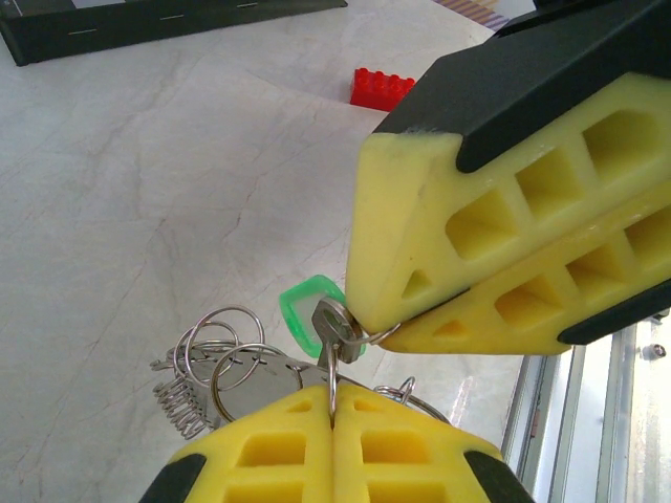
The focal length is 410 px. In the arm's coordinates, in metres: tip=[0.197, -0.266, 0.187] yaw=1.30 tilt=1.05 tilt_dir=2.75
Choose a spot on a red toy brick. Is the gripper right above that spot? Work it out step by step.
Red toy brick: pixel (383, 88)
Spot straight below the gripper: (274, 477)
Offset right in the picture: about 0.081 m
Offset up in the picture: about 0.331 m
Picture right, in the arm's axes = (cos(yaw), sin(yaw)) = (cos(1.30), sin(1.30)) = (0.267, 0.964)
Picture up, in the arm's axes = (-sin(yaw), cos(yaw)) = (-0.964, 0.267)
Move = offset right * picture right + offset up * picture up = 0.081 * (0.267, 0.964) + 0.331 * (-0.964, 0.267) = (-0.297, 0.166) m
Goal = tip + move = (0.197, -0.266) + (-0.297, 0.166) = (-0.100, -0.100) m
Length of the move = sqrt((-0.297)^2 + 0.166^2) = 0.340 m
Lined up (within 0.02 m)? 0.340 >= 0.02, so no
